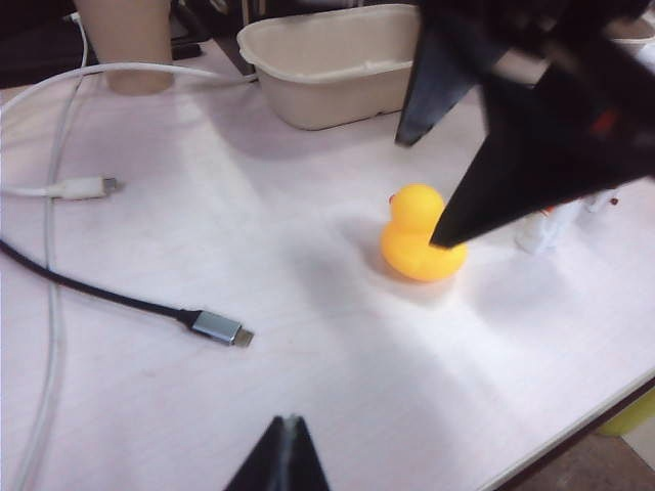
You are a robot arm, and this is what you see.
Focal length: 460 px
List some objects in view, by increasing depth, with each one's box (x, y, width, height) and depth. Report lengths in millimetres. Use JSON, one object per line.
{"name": "white USB cable", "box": [12, 15, 76, 476], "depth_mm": 177}
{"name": "small white bottle", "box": [515, 199, 67, 55], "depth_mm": 268}
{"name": "white USB cable", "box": [0, 176, 118, 23], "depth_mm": 281}
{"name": "brown paper cup", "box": [75, 0, 98, 95], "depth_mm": 339}

